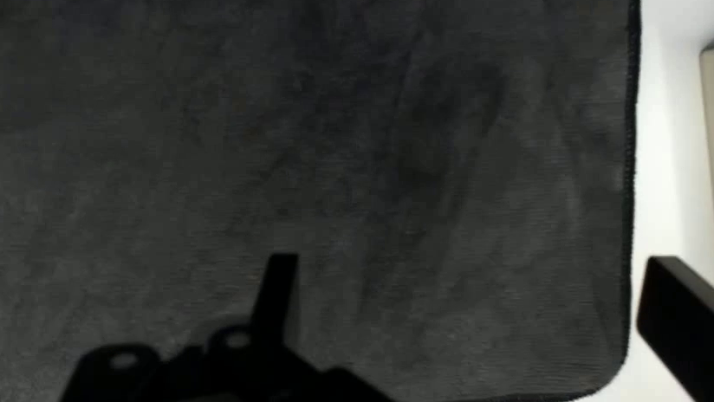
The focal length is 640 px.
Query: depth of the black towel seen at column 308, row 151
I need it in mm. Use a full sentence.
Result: The distance from the camera to the black towel seen at column 308, row 151 is 290 millimetres.
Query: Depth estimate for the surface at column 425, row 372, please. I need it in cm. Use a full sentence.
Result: From the viewpoint of this photo, the surface at column 425, row 372 is 32 centimetres away.
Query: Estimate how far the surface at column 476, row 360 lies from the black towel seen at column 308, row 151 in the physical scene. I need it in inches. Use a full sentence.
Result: Measured point to point, the black towel seen at column 308, row 151 and the surface at column 476, row 360 are 5 inches apart.
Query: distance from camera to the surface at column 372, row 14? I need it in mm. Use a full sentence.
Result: The distance between the lens and the surface at column 372, row 14 is 280 millimetres.
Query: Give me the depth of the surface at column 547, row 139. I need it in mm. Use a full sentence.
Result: The surface at column 547, row 139 is at a depth of 302 millimetres.
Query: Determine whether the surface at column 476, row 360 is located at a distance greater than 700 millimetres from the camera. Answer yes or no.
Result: No
